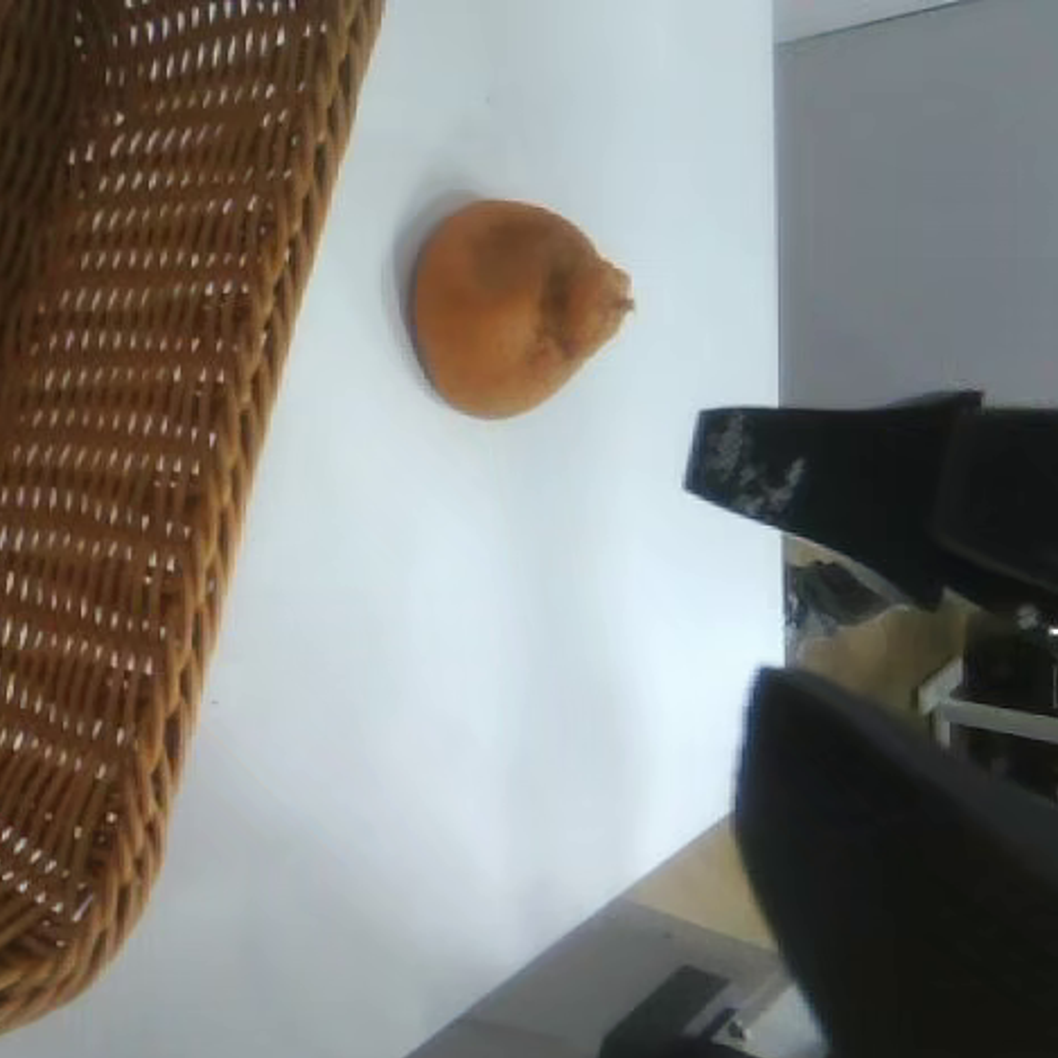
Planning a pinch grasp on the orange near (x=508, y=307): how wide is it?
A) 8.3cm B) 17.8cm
A
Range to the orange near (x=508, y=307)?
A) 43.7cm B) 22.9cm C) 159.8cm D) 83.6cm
A
